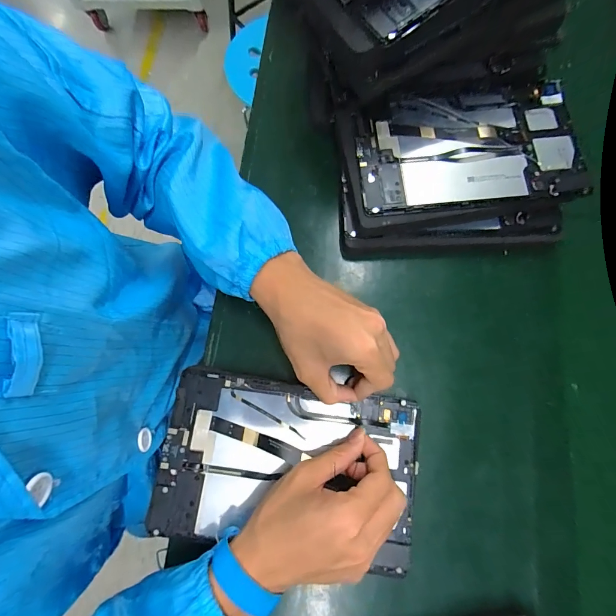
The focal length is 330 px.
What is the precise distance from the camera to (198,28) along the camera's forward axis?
4.575 feet

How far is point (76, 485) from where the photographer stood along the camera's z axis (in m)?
0.207

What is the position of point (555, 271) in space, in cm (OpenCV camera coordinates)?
(27.5, -4.1, 37.0)

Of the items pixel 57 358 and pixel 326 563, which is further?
pixel 326 563

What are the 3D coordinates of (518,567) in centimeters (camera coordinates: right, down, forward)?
(19.2, 23.7, 30.5)

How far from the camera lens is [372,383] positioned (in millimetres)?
291

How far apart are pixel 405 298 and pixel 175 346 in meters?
0.254

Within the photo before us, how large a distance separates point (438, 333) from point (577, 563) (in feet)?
0.782

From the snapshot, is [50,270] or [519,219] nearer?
[50,270]

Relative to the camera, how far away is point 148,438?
0.295 meters

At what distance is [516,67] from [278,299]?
1.220 feet

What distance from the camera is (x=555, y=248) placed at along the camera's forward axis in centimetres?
37.0

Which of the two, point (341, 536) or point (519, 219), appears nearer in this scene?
point (341, 536)

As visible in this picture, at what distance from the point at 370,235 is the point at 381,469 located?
0.762 feet

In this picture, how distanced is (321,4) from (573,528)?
54.4 centimetres

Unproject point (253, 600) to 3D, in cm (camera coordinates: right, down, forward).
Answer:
(-4.1, 22.0, 25.1)

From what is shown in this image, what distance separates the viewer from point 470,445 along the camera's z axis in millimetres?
342

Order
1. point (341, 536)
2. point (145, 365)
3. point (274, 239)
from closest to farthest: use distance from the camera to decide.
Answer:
point (341, 536), point (145, 365), point (274, 239)

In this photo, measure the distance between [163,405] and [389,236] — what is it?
29.0 centimetres

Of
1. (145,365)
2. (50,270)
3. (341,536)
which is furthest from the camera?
(145,365)

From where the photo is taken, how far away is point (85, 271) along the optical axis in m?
0.207

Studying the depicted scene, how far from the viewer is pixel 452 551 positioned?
1.048ft

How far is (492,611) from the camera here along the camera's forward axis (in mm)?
296
